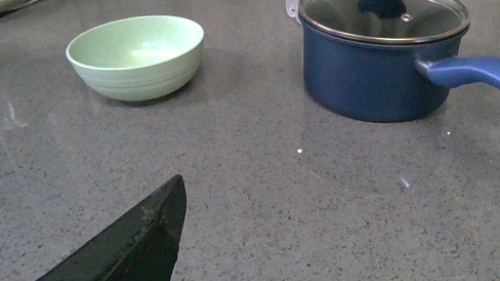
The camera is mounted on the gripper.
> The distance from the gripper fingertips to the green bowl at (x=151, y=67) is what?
The green bowl at (x=151, y=67) is 0.315m away.
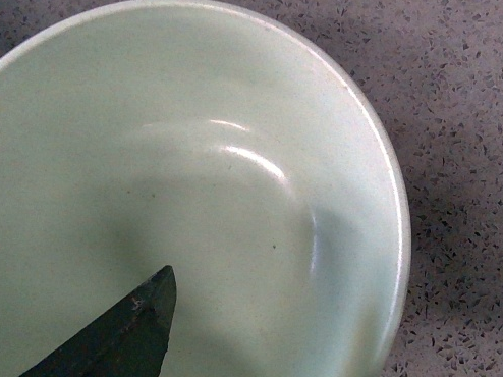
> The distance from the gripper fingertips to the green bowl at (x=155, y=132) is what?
The green bowl at (x=155, y=132) is 0.083m away.
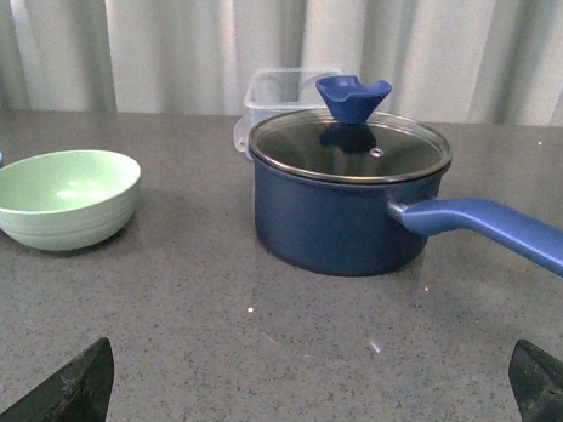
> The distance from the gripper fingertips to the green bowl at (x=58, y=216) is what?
The green bowl at (x=58, y=216) is 0.317m away.
